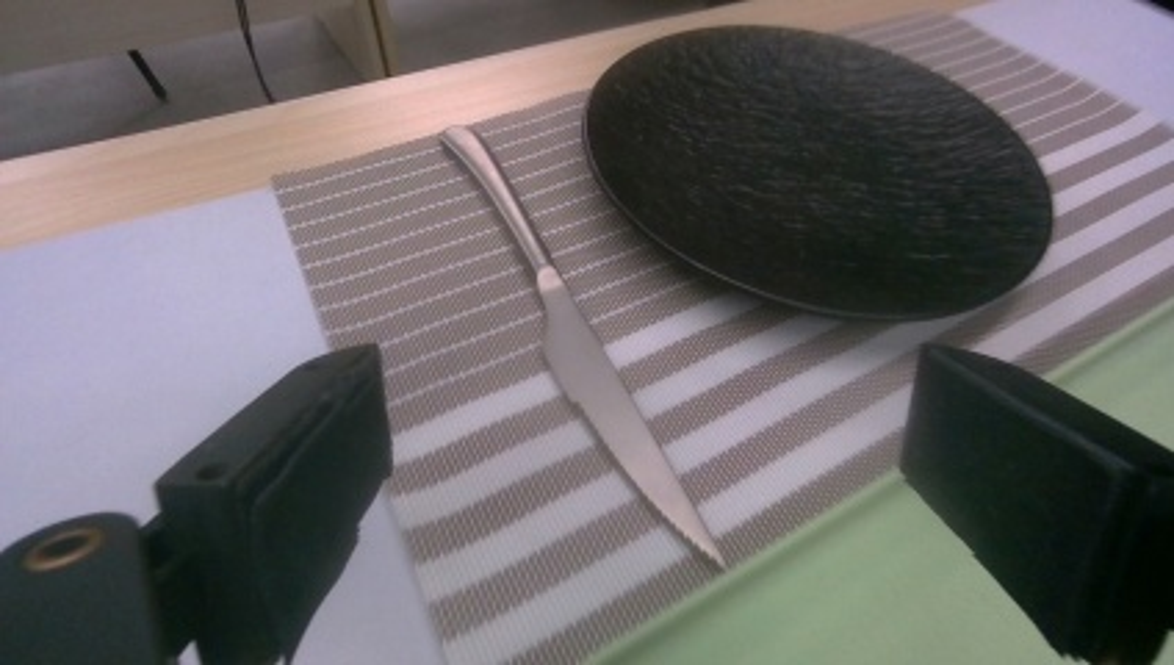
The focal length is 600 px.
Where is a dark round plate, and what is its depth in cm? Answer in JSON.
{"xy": [801, 159], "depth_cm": 28.4}
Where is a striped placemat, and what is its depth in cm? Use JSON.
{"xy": [768, 383], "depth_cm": 21.9}
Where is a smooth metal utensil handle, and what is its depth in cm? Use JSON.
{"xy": [463, 142], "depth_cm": 28.5}
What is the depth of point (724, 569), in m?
0.178
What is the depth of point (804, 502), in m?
0.193
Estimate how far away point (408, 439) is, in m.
0.198
